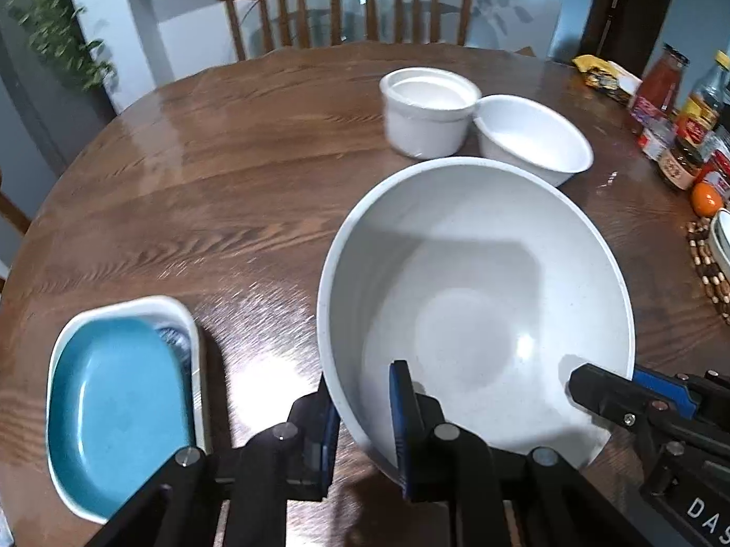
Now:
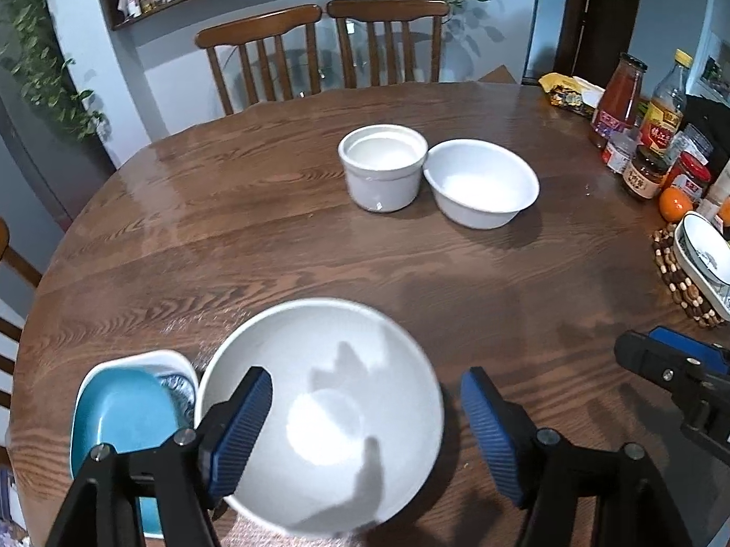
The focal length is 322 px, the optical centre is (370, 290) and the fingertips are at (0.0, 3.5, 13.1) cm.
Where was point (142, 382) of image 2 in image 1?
[132, 336]
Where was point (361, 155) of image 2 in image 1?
[407, 92]
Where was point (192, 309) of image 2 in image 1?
[194, 251]
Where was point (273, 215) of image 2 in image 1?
[296, 154]
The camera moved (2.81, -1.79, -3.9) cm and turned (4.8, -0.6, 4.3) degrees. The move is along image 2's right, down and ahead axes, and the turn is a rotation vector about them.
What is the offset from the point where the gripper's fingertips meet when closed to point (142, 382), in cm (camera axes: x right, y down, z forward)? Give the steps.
In image 1: (132, 336)
Lens distortion: too large to triangulate
Depth: about 19.8 cm
Right of the camera: about -17.8 cm
Down from the camera: about 7.2 cm
Offset = (right, down, depth) - fingertips = (-17.8, 7.2, 19.8) - (0.0, 3.5, 13.1) = (-17.8, 3.7, 6.7) cm
If I closed now, would that point be between the fingertips? no
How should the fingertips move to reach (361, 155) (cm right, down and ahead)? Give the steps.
In image 1: (407, 92)
Lens distortion: too large to triangulate
Depth: about 30.0 cm
Right of the camera: about -1.0 cm
Down from the camera: about -13.4 cm
Offset = (right, down, depth) - fingertips = (-1.0, -13.4, 30.0) - (0.0, 3.5, 13.1) = (-1.0, -16.9, 16.9) cm
If I closed now, would that point be between the fingertips? no
